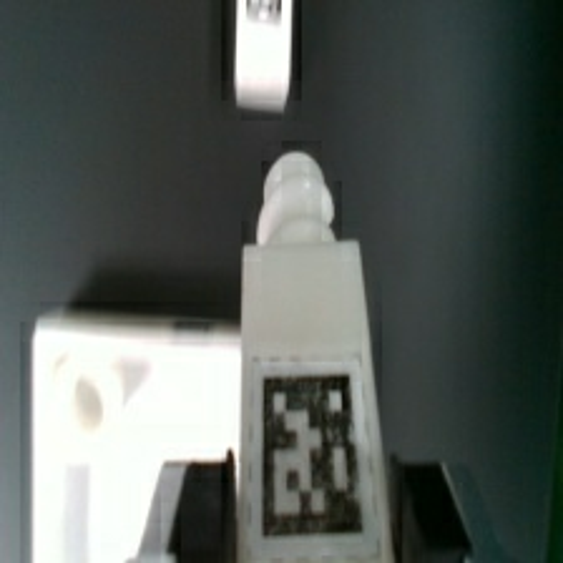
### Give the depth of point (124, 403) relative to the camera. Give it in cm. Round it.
24 centimetres

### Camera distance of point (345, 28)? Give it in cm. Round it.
25 centimetres

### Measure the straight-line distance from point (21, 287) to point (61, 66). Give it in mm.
78 millimetres

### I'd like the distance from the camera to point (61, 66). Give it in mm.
239 millimetres

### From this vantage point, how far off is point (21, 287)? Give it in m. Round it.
0.24 metres

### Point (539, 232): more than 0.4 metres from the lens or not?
nope

